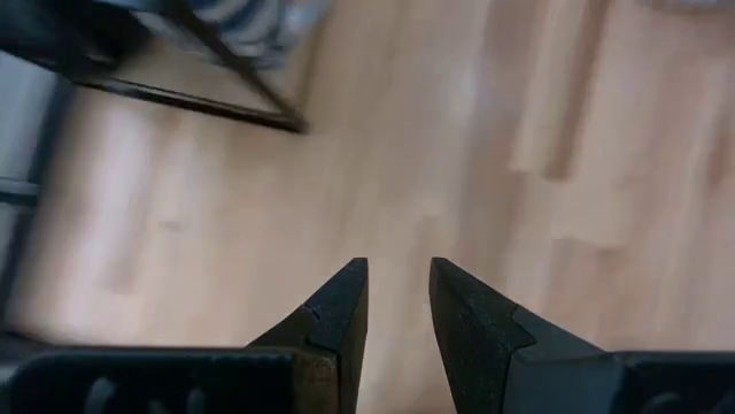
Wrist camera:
Query: From the camera, how far is the surface at x=399, y=184?
Result: 28.7cm
Query: Quick one: depth of the surface at x=51, y=190?
Result: 30.9cm
Query: Camera-to-surface at x=586, y=86 range?
Result: 27.9cm
